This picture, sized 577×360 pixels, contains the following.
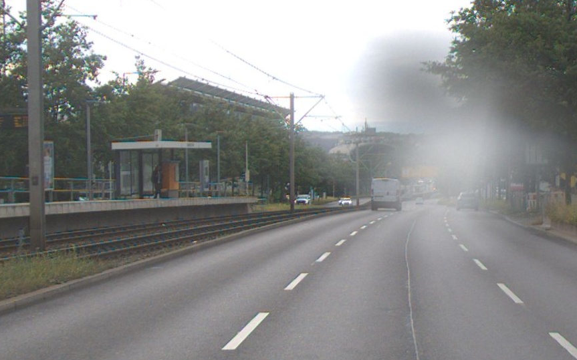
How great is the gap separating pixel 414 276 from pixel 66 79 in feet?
190

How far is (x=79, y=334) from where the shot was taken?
467 inches

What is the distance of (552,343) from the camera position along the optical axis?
11.1 m

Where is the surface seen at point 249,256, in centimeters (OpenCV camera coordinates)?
(-87, 166, 2476)

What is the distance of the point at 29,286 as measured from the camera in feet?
50.2

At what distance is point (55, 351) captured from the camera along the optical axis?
10.7m

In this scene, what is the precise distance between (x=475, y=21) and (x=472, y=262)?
48.3 metres

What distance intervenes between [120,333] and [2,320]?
1800 mm

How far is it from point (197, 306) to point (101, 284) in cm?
281

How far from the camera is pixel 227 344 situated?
11116 mm

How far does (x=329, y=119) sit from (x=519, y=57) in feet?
84.5

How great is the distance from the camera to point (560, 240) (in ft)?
110

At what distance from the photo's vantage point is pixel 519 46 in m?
44.1

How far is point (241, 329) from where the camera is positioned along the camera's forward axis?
1237 centimetres

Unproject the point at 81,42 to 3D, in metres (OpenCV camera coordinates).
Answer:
(-14.43, -9.24, 78.06)

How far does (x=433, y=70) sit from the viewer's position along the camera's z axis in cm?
6973

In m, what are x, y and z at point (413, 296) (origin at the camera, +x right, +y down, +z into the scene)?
(1.86, 1.65, 16.00)
